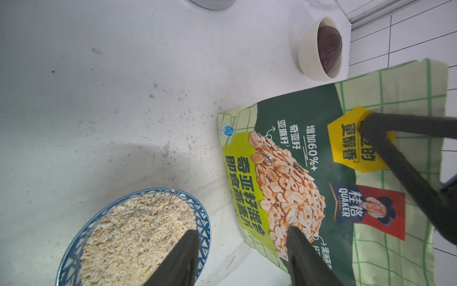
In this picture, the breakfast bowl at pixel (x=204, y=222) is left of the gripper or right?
left
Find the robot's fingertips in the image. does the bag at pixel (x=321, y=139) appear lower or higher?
higher
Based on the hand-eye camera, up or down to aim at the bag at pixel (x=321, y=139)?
up
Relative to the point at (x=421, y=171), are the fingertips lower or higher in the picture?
lower
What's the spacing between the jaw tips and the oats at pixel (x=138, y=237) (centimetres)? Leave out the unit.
10.2
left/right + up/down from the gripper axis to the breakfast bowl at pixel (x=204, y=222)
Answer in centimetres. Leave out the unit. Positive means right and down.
(-3.5, 6.6)
